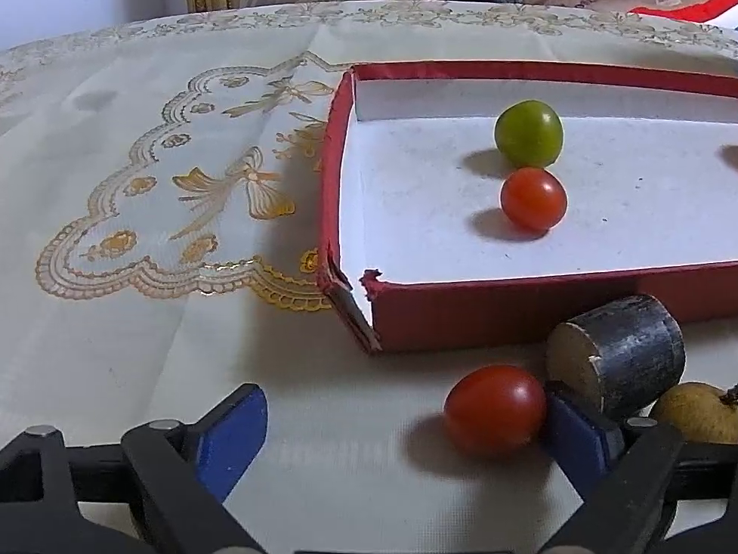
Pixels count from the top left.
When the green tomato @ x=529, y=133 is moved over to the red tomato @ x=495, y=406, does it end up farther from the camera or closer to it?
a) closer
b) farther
a)

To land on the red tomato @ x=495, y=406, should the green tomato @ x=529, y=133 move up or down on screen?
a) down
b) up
a)

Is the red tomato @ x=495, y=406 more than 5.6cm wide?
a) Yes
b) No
b)

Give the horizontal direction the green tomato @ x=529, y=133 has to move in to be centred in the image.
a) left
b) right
a)

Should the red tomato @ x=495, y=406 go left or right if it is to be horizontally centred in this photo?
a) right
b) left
b)

